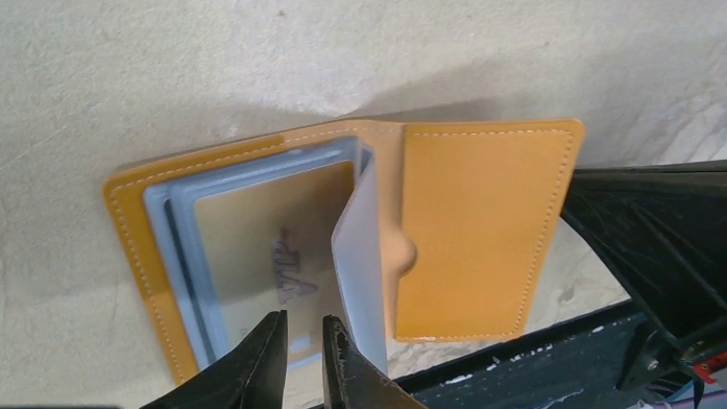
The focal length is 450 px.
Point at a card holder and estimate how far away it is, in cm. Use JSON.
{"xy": [458, 185], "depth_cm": 15.7}
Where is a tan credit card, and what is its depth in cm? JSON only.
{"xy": [267, 221], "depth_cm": 16.0}
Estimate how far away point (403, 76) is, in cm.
15.4
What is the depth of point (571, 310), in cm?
28.4
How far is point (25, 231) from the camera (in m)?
0.134
